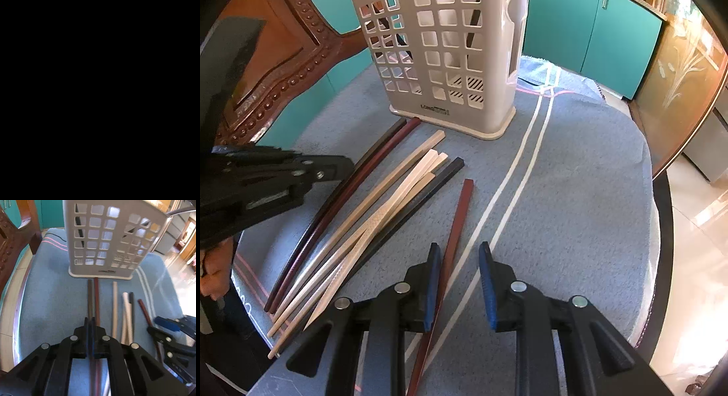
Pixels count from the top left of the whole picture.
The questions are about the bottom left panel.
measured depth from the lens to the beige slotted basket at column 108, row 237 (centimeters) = 10.1
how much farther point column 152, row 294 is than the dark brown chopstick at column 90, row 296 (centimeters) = 3.0
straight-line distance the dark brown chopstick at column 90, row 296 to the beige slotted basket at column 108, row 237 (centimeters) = 9.5
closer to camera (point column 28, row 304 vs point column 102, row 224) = point column 102, row 224
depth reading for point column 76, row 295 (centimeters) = 14.8
